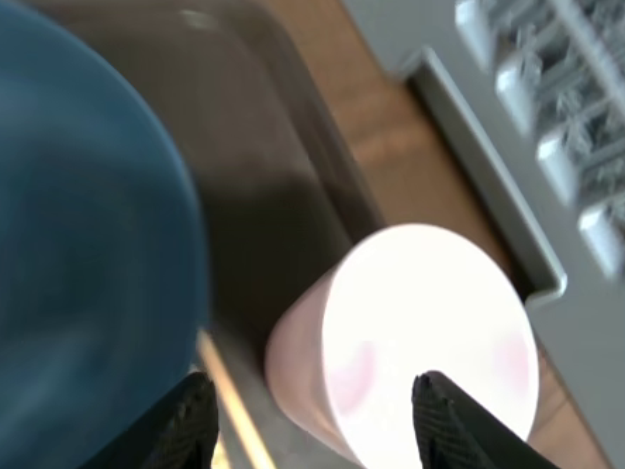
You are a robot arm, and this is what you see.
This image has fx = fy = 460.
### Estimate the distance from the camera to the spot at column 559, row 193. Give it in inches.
8.7 inches.

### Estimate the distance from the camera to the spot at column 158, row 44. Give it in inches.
8.8 inches.

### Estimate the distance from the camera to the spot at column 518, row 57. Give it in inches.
8.6 inches.

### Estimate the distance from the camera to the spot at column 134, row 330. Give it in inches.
6.4 inches.

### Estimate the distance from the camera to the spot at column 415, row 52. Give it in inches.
10.0 inches.

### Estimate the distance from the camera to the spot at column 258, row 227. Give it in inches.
8.5 inches.

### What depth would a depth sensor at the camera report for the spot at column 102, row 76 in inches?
6.2 inches.

